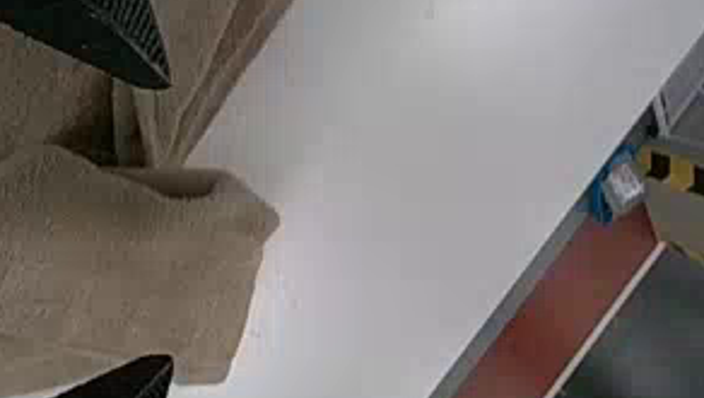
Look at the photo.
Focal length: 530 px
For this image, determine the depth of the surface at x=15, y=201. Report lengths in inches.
It's 9.9 in away.

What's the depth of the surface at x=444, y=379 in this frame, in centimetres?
213.0 cm or so.

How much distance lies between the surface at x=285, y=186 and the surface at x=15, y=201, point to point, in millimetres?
Best guess: 173 mm.

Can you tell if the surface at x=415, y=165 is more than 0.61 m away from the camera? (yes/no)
No

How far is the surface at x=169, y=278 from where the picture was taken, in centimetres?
30.9 cm or so.

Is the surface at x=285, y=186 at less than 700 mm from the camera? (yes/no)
Yes

